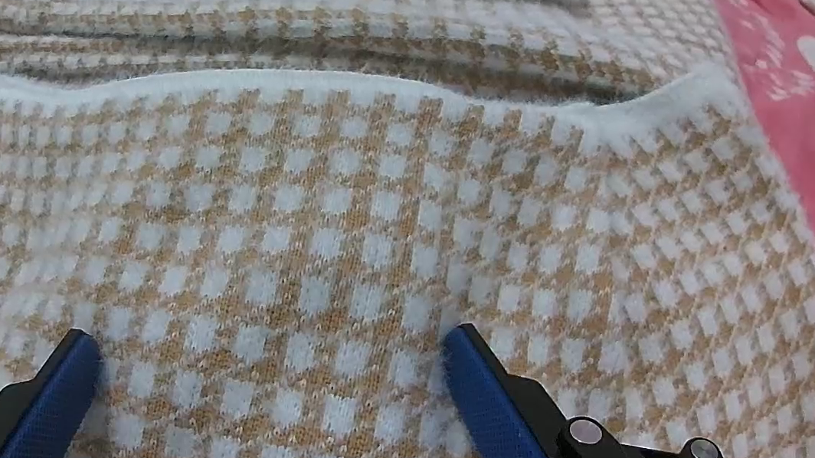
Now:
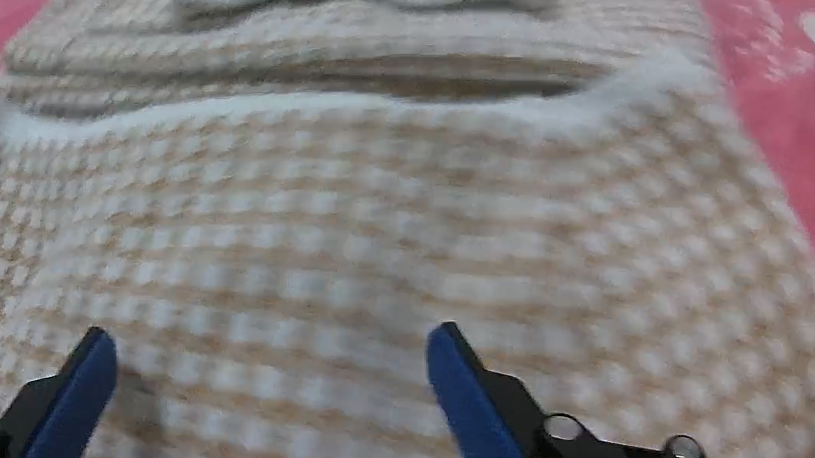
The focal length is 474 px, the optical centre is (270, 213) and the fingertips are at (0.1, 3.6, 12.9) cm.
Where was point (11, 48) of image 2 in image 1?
out of view
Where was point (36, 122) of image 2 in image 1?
[13, 83]
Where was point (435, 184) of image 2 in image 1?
[496, 194]
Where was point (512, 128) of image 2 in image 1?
[567, 133]
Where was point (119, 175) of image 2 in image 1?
[126, 155]
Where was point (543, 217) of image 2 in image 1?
[594, 229]
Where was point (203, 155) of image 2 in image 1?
[233, 138]
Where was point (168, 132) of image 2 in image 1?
[186, 107]
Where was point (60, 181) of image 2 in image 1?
[47, 157]
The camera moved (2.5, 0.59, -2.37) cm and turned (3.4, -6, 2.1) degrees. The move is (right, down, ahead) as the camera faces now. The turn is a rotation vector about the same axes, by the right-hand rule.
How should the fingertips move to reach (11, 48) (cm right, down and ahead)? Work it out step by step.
Same point in image 1: out of view, so can't triangulate
Estimated depth ≈ 26.4 cm
Right of the camera ≈ -17.1 cm
Down from the camera ≈ -10.9 cm
From the fingertips = (right, down, depth) - fingertips = (-17.1, -10.9, 26.4) - (0.1, 3.6, 12.9) = (-17.2, -14.5, 13.5) cm
Between the fingers? no
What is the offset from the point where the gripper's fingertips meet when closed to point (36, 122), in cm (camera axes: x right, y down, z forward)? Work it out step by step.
Same point in image 1: (13, 83)
Lens distortion: too large to triangulate
Estimated depth ≈ 22.7 cm
Right of the camera ≈ -12.5 cm
Down from the camera ≈ -4.8 cm
From the fingertips = (right, down, depth) - fingertips = (-12.5, -4.8, 22.7) - (0.1, 3.6, 12.9) = (-12.6, -8.4, 9.8) cm
Between the fingers? no
